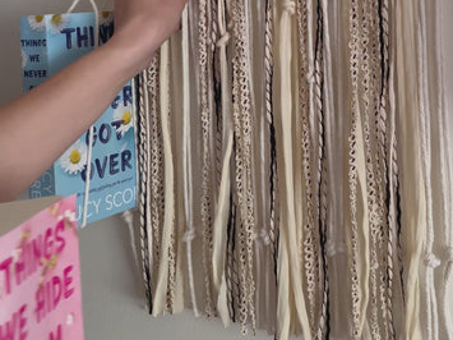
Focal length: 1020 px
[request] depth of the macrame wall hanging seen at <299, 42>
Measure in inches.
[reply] Approx. 39.3 in
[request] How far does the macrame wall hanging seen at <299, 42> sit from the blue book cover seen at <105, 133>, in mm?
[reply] Approx. 232 mm
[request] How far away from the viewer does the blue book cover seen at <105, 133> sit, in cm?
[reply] Approx. 106.5 cm
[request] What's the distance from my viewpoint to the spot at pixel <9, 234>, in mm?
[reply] Approx. 753 mm
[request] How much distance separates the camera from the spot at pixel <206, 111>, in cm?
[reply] Approx. 105.4 cm
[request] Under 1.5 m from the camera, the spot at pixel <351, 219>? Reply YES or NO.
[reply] YES
